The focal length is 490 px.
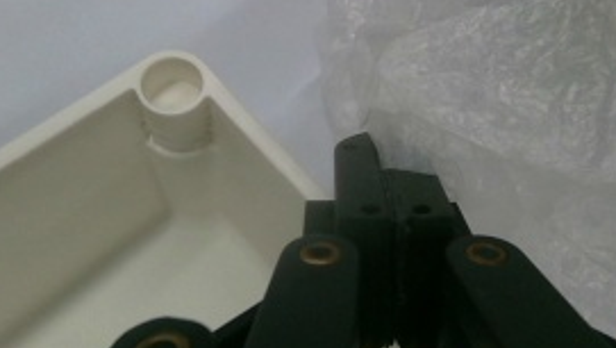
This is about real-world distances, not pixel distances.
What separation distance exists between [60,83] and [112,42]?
29mm

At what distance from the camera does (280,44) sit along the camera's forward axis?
0.232 m

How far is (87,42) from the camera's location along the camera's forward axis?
21.7cm

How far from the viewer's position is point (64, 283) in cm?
17.6

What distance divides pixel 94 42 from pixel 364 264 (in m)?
0.187

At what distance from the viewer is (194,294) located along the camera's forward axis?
7.31 inches

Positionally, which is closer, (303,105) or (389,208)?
(389,208)

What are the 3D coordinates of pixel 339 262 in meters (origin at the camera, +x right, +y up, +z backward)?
(0.005, -0.013, -0.071)

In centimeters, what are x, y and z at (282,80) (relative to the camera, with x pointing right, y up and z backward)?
(-1.1, 4.3, -22.5)

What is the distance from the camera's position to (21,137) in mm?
116

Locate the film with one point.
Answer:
(573, 76)

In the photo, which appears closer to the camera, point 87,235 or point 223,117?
point 223,117

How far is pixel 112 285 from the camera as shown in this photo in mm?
183

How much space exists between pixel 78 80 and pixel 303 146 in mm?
100

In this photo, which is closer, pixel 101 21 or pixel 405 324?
pixel 405 324

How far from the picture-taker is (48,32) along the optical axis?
216 millimetres

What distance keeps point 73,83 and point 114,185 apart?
3.25 inches

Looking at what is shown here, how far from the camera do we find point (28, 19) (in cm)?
21.7
